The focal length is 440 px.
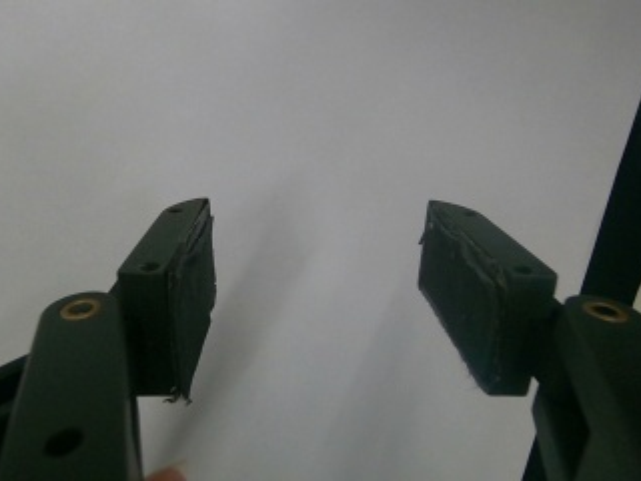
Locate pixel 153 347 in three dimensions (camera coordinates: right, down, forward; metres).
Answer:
(-0.030, 0.019, 0.075)

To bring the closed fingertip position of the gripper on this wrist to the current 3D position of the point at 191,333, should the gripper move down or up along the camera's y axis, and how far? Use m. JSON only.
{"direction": "down", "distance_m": 0.023}

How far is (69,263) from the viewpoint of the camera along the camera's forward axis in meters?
0.134

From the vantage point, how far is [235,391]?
138 mm

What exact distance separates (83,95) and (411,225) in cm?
13.2

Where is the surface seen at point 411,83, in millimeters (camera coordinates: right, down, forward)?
(40, -69, 195)

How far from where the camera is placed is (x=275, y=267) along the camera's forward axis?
15.4 cm

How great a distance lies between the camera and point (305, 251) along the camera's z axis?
15.9 cm

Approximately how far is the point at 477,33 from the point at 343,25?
7.0 centimetres

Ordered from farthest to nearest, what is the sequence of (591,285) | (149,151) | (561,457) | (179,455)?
(591,285), (149,151), (179,455), (561,457)

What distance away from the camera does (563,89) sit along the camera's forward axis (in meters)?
0.221

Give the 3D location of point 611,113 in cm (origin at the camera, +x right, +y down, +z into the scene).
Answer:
(14.5, -6.3, 22.6)

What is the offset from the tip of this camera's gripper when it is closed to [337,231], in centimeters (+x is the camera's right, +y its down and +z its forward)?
(0.9, 0.1, 5.7)

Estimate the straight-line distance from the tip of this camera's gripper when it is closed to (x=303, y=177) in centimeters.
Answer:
6.2

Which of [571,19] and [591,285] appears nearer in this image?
[571,19]

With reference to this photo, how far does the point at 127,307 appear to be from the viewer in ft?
0.241

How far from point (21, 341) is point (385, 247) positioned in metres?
0.126

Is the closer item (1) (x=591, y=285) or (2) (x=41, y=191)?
(2) (x=41, y=191)

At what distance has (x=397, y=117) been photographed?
0.615 ft

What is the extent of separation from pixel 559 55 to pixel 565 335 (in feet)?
0.680

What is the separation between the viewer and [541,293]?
78mm

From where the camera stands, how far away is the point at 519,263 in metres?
0.081

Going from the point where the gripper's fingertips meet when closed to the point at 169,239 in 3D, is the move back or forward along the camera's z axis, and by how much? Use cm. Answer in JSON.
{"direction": "back", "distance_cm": 2.3}

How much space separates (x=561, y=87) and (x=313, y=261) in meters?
0.159

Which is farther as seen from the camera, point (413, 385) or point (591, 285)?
point (591, 285)

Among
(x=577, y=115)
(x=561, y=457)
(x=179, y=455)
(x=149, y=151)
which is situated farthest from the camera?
(x=577, y=115)

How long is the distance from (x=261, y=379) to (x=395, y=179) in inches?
3.68
